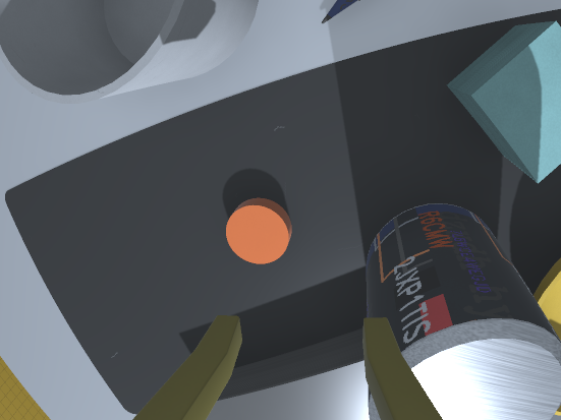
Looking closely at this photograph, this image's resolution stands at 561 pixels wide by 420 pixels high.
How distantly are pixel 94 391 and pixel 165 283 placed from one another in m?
0.15

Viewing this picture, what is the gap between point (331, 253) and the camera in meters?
0.23

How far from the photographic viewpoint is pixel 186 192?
9.22 inches

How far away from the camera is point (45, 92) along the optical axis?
0.434 ft

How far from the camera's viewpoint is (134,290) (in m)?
0.27

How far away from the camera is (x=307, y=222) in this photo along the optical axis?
22.8 cm

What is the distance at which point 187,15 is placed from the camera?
0.401ft

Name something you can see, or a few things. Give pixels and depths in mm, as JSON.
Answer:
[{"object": "cap", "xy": [259, 231], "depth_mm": 222}, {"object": "block", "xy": [534, 97], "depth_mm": 141}, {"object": "can", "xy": [465, 325], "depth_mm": 116}]

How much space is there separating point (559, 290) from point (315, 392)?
15.8 centimetres

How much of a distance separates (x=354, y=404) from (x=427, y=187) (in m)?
0.13

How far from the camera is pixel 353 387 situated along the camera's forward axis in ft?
0.75

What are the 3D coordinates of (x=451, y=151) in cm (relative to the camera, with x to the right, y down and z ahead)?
(8.5, -3.0, 20.0)

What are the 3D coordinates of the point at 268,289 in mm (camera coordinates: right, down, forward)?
(-8, 46, 248)

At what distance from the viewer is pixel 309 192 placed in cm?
22.2

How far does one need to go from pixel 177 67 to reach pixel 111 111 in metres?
0.09
